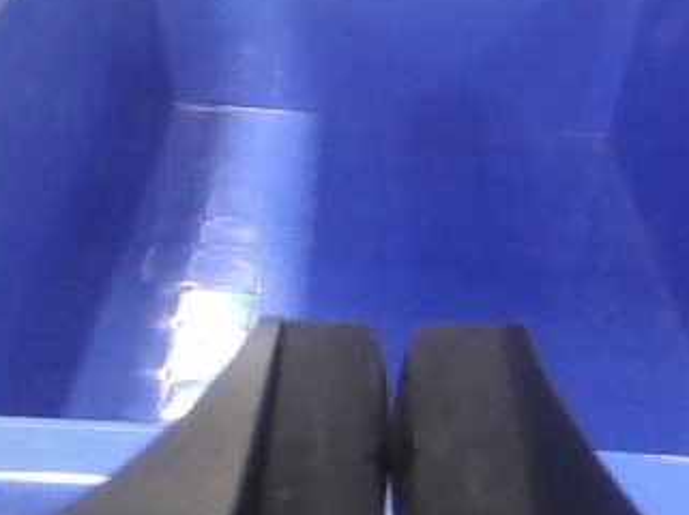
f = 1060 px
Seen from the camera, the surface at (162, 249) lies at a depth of 55 cm.
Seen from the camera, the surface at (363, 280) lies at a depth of 54 cm.
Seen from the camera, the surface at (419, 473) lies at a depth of 9 cm.
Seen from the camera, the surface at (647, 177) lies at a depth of 60 cm.
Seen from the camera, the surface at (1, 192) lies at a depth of 41 cm.
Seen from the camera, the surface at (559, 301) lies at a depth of 54 cm.
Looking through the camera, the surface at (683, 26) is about 56 cm away.
